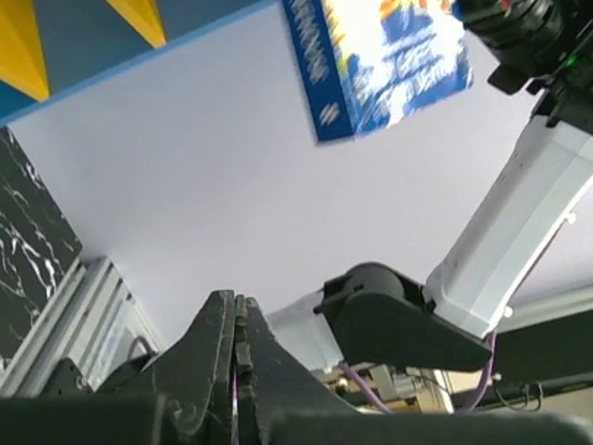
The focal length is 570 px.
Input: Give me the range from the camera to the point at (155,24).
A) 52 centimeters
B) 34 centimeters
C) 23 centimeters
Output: A)
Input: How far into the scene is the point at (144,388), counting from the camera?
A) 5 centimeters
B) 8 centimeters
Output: B)
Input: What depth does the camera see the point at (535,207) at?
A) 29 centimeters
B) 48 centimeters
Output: B)
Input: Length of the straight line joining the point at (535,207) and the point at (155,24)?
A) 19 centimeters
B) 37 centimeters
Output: B)
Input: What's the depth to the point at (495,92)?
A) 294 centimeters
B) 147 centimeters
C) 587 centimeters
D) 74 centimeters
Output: D)
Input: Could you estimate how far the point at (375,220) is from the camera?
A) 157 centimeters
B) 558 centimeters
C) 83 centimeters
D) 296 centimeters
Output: C)
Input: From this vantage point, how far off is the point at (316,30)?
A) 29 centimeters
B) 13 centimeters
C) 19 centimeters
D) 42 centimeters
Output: A)
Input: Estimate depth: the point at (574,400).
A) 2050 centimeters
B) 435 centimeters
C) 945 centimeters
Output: B)
